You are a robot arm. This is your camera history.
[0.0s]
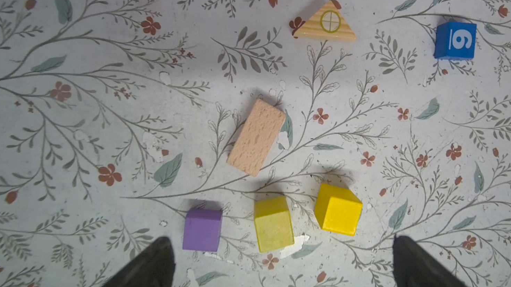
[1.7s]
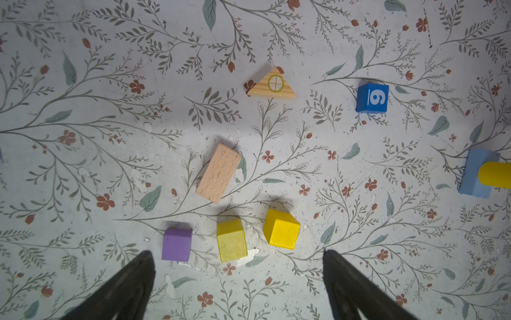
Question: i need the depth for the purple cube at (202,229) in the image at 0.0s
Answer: About 203 millimetres

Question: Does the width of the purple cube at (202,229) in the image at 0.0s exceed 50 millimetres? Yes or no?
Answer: No

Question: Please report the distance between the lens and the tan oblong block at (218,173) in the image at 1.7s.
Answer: About 203 millimetres

